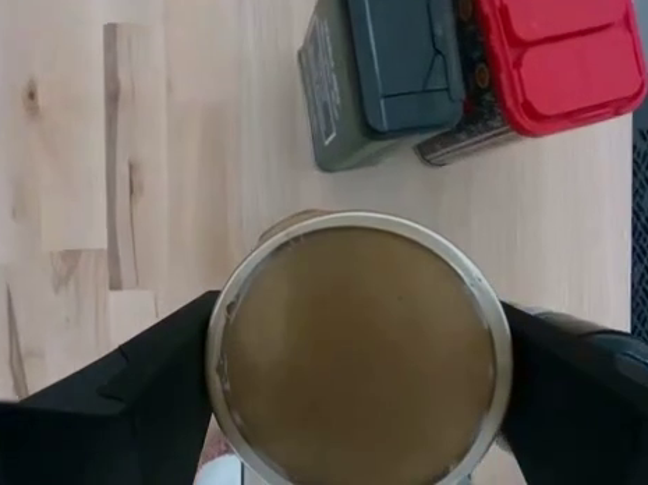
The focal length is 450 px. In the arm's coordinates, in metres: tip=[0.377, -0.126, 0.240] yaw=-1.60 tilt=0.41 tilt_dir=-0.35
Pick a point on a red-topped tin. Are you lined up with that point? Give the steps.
Red-topped tin: at (563, 45)
Where the gripper would land: (353, 314)
Offset right in the picture ≈ 0.067 m
Offset up in the picture ≈ 0.077 m
Picture right, in the arm's axes = (cos(yaw), sin(yaw)) = (cos(-1.60), sin(-1.60)) = (-0.029, -1.000)
Picture up, in the arm's axes = (-sin(yaw), cos(yaw)) = (1.000, -0.029)
Move = offset right × picture right + offset up × picture up = 0.067 × (-0.029, -1.000) + 0.077 × (1.000, -0.029) = (0.075, -0.069) m
Goal = tip + move = (0.377, -0.126) + (0.075, -0.069) = (0.452, -0.195) m
Length of the move = √(0.075² + (-0.069)²) = 0.102 m
Lined up (within 0.02 m)? 0.102 ≥ 0.02, so no
